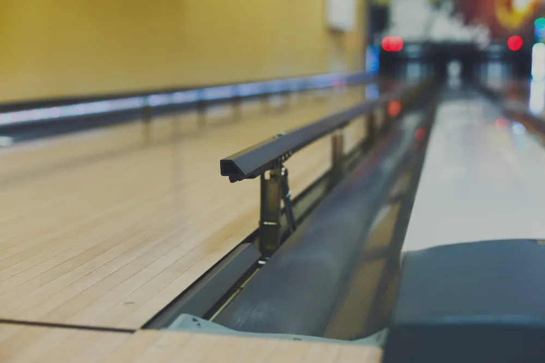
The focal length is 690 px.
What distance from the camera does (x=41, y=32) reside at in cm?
773

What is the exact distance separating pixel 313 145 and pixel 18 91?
3.46 metres

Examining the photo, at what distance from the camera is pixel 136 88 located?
8688 mm

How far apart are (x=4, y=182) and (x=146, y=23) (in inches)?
196

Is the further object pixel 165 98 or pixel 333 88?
pixel 333 88

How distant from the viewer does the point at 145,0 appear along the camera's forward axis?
8.80 metres

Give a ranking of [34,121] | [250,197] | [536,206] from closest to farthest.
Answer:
[536,206] < [250,197] < [34,121]

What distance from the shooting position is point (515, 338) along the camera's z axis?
1490mm

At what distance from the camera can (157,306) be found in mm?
2014

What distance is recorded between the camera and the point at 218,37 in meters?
10.8

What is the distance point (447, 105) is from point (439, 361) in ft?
31.8

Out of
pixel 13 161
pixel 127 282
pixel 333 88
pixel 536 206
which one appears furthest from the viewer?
pixel 333 88

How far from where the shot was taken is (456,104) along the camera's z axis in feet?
35.6

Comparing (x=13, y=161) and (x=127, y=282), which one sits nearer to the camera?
(x=127, y=282)

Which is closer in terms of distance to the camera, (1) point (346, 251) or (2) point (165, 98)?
(1) point (346, 251)

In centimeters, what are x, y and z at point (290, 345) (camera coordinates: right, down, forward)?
(5, 41, 170)

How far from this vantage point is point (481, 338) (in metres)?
1.50

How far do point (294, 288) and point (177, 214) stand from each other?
42.1 inches

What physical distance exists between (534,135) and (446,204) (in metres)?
4.61

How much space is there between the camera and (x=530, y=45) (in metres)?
21.0

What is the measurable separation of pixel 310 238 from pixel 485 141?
2.73 m

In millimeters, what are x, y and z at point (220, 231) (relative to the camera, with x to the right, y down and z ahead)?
(-229, 218, 3035)

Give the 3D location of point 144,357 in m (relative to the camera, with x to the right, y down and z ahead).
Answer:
(-0.30, 0.42, 1.63)
